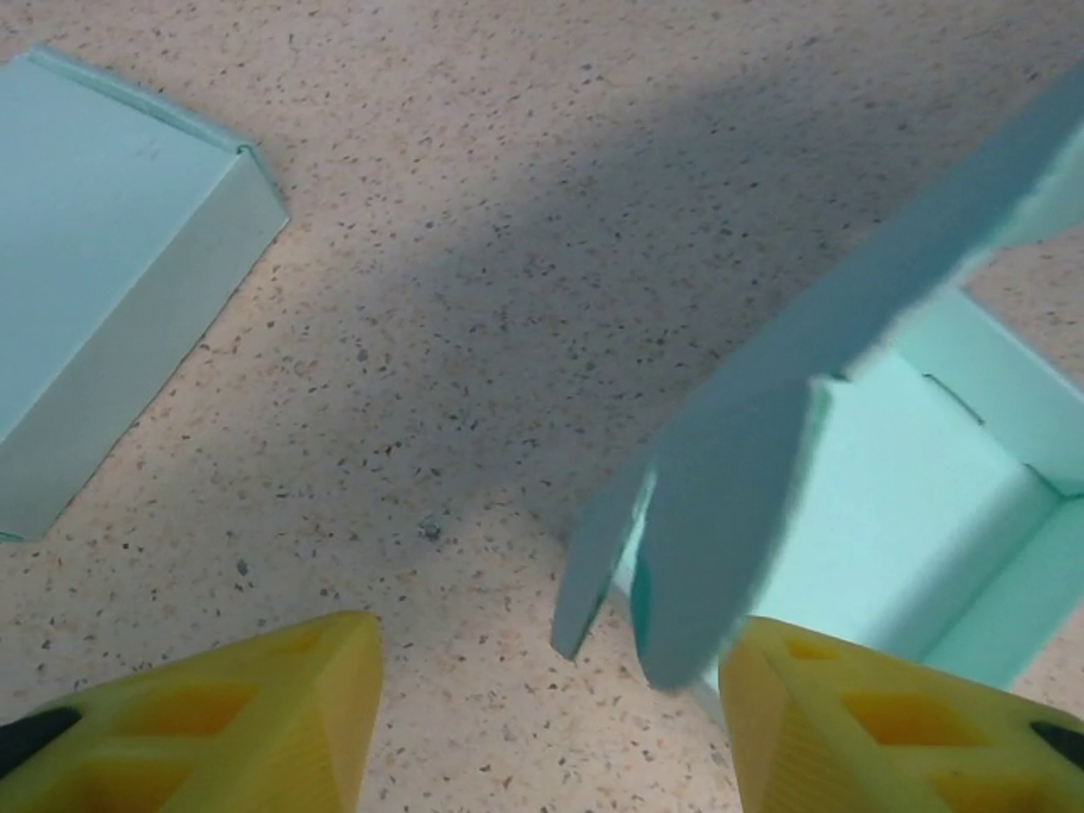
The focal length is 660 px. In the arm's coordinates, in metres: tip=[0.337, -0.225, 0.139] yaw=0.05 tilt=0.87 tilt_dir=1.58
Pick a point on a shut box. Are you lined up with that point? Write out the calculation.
Shut box: pixel (102, 288)
Spot straight below the gripper: (536, 665)
Error right in the picture ≈ -0.143 m
Error up in the picture ≈ 0.111 m
Picture right, in the arm's axes = (cos(yaw), sin(yaw)) = (cos(0.05), sin(0.05)) = (0.999, 0.050)
Picture up, in the arm's axes = (-sin(yaw), cos(yaw)) = (-0.050, 0.999)
Move = error right × picture right + error up × picture up = -0.143 × (0.999, 0.050) + 0.111 × (-0.050, 0.999) = (-0.148, 0.104) m
Target = tip + move = (0.337, -0.225) + (-0.148, 0.104) = (0.189, -0.121) m
Distance to move = √((-0.148)² + 0.104²) = 0.181 m
Lined up (within 0.02 m)? 0.181 ≥ 0.02, so no
